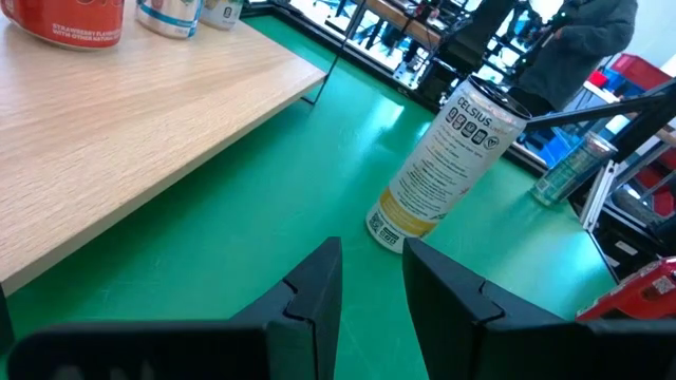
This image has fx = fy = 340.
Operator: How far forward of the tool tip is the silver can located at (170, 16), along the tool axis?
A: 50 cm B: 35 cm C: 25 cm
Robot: C: 25 cm
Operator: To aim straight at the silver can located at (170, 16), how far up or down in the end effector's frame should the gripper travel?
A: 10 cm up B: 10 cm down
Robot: A: 10 cm up
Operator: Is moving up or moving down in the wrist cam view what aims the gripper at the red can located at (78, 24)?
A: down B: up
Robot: B: up
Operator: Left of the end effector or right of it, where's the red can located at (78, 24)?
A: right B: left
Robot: B: left
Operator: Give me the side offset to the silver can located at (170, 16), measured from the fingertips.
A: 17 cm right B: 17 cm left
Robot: B: 17 cm left
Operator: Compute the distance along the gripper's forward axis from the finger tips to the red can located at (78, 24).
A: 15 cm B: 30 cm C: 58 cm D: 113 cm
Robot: A: 15 cm
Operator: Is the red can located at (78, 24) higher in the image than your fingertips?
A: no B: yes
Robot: B: yes
